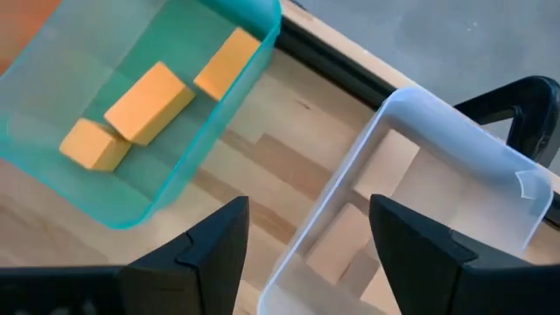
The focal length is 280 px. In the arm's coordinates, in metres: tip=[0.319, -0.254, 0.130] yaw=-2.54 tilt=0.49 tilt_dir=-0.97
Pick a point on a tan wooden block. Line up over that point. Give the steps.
Tan wooden block: at (343, 241)
Where the gripper would land: (297, 199)
Error right in the image ≈ 0.039 m
Error up in the image ≈ -0.035 m
Image right, in the arm's axes = (cos(yaw), sin(yaw)) = (cos(-2.54), sin(-2.54)) = (-0.824, -0.566)
Image up, in the arm's axes = (-sin(yaw), cos(yaw)) = (0.566, -0.824)
Move = error right × image right + error up × image up = 0.039 × (-0.824, -0.566) + (-0.035) × (0.566, -0.824) = (-0.052, 0.007) m
Target = tip + move = (0.319, -0.254) + (-0.052, 0.007) = (0.267, -0.247) m
Length of the move = √((-0.052)² + 0.007²) = 0.052 m
Lined up before moving (within 0.02 m)? 0.052 ≥ 0.02, so no
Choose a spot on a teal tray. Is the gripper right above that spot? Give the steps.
Teal tray: at (103, 38)
Where the gripper would land: (297, 199)
Error right in the image ≈ -0.166 m
Error up in the image ≈ 0.135 m
Image right, in the arm's axes = (cos(yaw), sin(yaw)) = (cos(-2.54), sin(-2.54)) = (-0.824, -0.566)
Image up, in the arm's axes = (-sin(yaw), cos(yaw)) = (0.566, -0.824)
Move = error right × image right + error up × image up = -0.166 × (-0.824, -0.566) + 0.135 × (0.566, -0.824) = (0.213, -0.017) m
Target = tip + move = (0.319, -0.254) + (0.213, -0.017) = (0.532, -0.271) m
Length of the move = √(0.213² + (-0.017)²) = 0.214 m
Lined up (within 0.02 m)? 0.214 ≥ 0.02, so no
